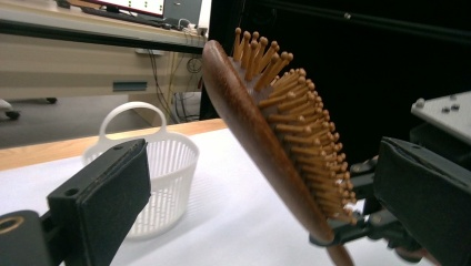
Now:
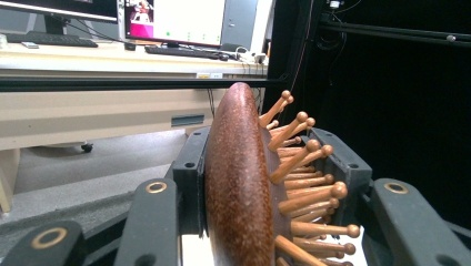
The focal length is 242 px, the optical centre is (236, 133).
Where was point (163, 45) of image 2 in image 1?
[102, 9]
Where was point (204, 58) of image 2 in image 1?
[146, 24]
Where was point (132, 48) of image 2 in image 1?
[66, 5]
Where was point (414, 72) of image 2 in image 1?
[326, 45]
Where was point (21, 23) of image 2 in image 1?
out of view
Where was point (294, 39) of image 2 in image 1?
[232, 11]
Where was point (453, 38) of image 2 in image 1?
[349, 16]
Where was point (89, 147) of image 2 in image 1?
[15, 115]
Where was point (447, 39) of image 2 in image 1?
[344, 17]
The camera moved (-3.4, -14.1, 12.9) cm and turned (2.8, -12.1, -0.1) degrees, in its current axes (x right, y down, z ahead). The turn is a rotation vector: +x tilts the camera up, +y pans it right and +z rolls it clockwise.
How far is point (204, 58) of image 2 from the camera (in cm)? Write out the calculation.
In image 1: (146, 24)
Lens distortion: small
Without the rotation = (146, 24) rotated by (-2.8, 12.1, 0.1) degrees = (202, 43)
Shift in y = 43 − 58 = -15 px
Pixels from centre = 43 − 133 = -90 px
Depth = (focal length × move down − pixels from centre × move ahead) ÷ shift = (242 × (-14.1) − (-90) × 12.9) ÷ (-15) = (-3412.2 − (-1161)) ÷ (-15) = -2251.2 ÷ (-15) = 150.1 cm
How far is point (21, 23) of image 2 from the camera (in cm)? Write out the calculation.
In image 1: out of view, so can't triangulate
Estimated depth ≈ 153.4 cm
